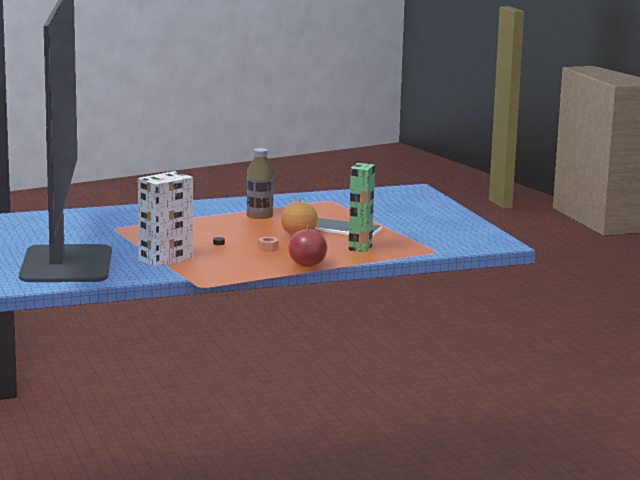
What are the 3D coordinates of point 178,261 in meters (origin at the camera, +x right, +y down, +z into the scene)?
(-0.282, 0.043, 3.089)

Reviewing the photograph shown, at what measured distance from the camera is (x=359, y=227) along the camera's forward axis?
3.170 meters

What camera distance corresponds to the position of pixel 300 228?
324.6cm

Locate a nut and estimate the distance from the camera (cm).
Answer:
(268, 244), 316.6 cm

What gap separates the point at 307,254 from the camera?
304.5 cm

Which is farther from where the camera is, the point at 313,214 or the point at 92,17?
the point at 92,17

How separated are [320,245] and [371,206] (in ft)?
0.608

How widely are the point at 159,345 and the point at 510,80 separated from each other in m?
2.160

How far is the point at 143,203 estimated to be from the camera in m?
3.046

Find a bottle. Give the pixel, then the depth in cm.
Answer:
[260, 186], 338.0 cm

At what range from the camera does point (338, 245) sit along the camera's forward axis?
10.583ft

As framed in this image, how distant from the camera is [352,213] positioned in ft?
10.391

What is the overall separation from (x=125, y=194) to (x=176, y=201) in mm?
3493

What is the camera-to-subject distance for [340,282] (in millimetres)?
5440

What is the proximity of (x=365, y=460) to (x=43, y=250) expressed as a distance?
126.6cm

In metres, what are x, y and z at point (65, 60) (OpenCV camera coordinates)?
(-0.488, -0.345, 2.978)

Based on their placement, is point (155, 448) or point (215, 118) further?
point (215, 118)

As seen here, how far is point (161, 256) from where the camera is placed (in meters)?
3.056

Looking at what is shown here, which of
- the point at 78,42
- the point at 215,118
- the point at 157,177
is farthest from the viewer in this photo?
the point at 215,118
